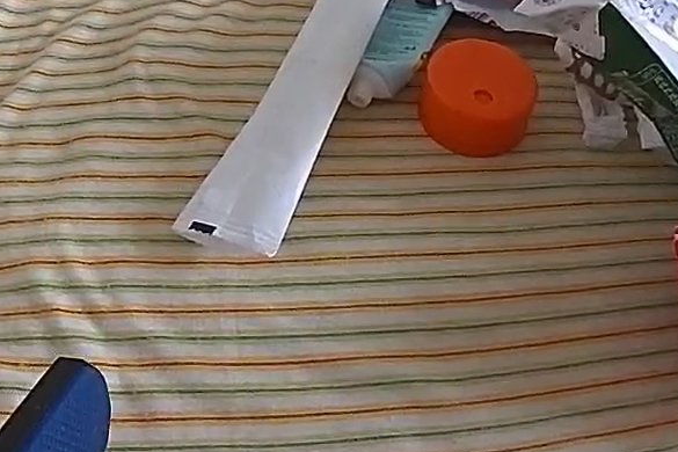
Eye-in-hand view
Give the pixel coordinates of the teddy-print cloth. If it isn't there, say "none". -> none
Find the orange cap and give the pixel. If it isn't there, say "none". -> column 480, row 101
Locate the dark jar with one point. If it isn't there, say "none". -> none
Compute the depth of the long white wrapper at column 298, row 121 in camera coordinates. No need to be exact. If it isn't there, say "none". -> about 26 centimetres
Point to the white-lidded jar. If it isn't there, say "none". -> none
